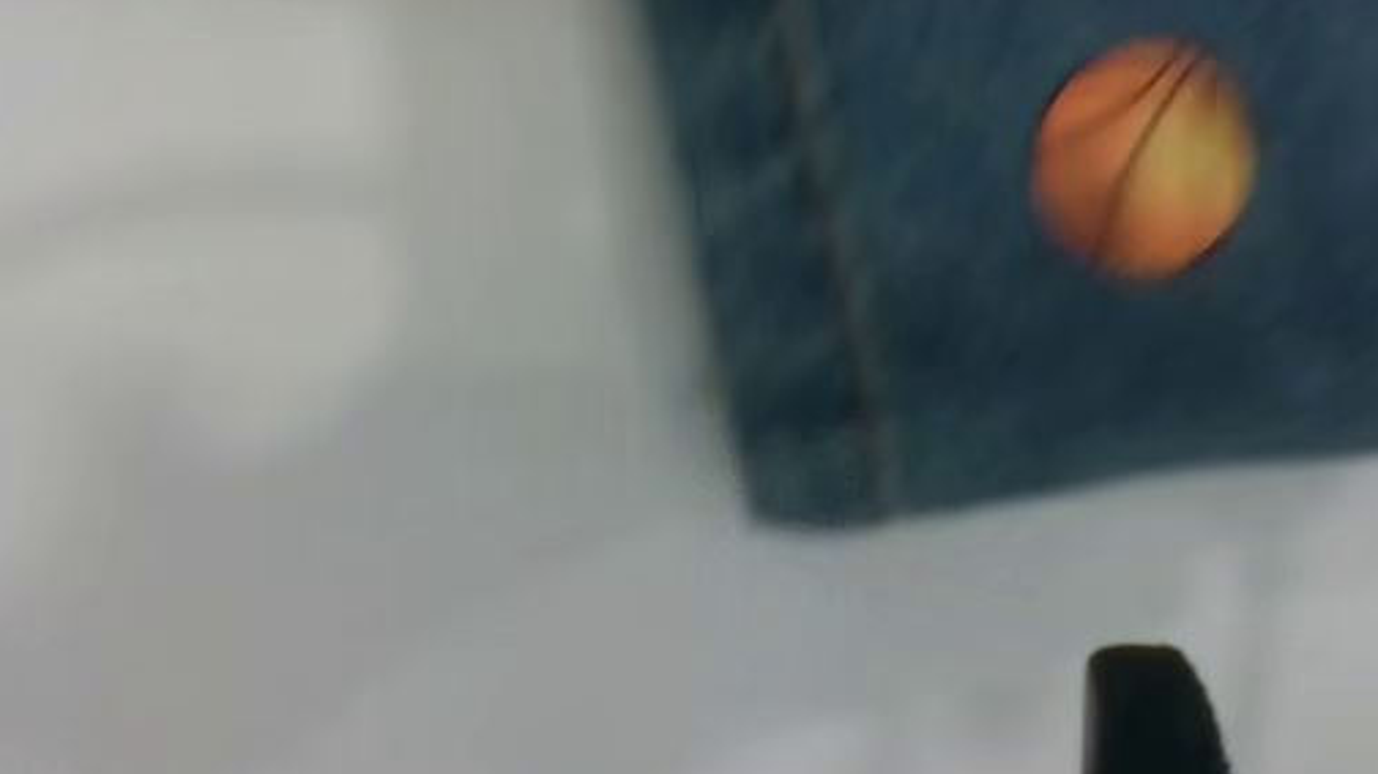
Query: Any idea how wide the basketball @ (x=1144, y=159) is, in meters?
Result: approx. 0.028 m
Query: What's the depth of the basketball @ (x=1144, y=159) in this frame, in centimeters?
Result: approx. 20.2 cm
